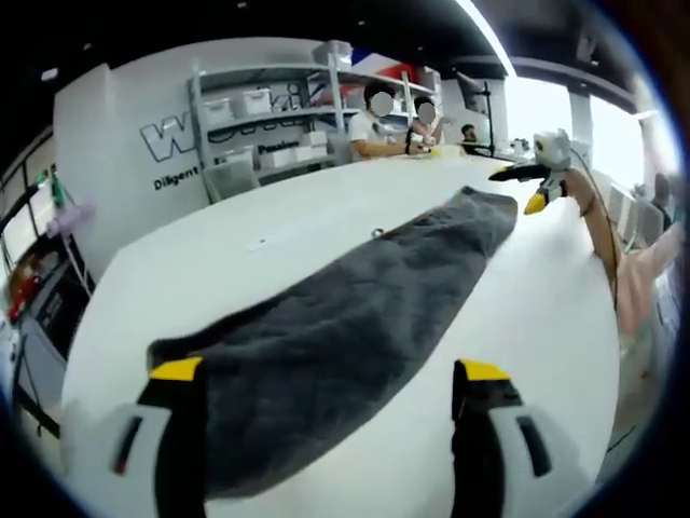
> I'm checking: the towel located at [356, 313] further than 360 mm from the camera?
no
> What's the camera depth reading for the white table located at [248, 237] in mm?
436
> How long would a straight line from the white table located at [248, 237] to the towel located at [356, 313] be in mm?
321
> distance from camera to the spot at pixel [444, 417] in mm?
120
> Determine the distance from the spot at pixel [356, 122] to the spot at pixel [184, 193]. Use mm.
1867
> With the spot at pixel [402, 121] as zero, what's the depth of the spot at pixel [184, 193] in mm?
-1439
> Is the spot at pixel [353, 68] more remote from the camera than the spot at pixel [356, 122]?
yes
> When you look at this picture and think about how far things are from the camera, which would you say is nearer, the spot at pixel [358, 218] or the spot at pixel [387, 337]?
spot at pixel [387, 337]
